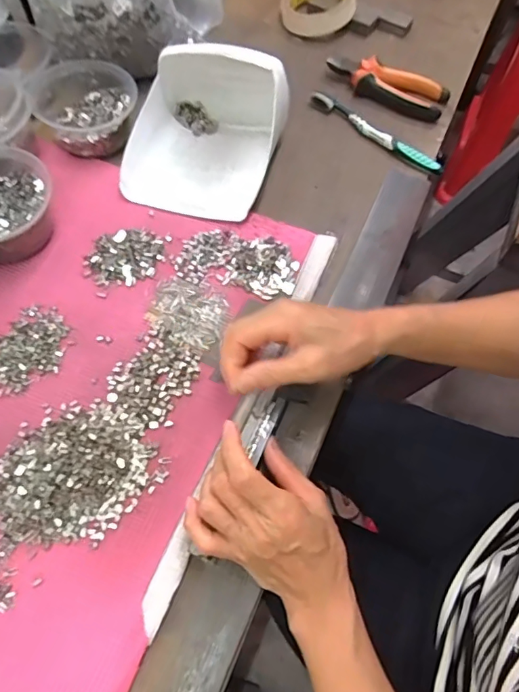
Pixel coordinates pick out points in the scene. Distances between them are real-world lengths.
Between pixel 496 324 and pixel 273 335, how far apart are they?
0.18 m

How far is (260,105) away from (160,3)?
163 mm

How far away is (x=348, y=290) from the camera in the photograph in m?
0.47

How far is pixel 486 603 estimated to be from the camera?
0.38 meters

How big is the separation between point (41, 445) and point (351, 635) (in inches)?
10.76

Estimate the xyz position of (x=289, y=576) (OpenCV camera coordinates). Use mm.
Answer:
(21, 164, 341)

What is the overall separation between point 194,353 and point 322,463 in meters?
0.26

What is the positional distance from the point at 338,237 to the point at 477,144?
1.08 metres

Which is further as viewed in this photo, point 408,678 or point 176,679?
point 408,678

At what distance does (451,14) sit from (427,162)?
11.60 inches

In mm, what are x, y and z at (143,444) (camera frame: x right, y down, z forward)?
(-97, 82, 399)

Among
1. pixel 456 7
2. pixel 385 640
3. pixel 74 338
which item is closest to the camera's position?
pixel 74 338

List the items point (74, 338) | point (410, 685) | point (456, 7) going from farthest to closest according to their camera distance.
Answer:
point (456, 7) → point (410, 685) → point (74, 338)

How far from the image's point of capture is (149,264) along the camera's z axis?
1.558ft

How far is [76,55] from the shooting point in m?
0.54

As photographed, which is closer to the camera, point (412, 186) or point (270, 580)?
point (270, 580)

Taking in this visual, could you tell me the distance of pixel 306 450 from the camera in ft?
1.35

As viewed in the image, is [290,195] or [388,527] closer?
[290,195]

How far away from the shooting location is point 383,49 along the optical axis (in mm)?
633

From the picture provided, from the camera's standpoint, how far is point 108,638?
0.35 meters

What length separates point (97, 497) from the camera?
37.7 cm

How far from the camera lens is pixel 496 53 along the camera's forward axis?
5.632 feet

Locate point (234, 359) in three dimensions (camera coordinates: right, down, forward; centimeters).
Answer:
(-1.9, 1.1, 36.4)
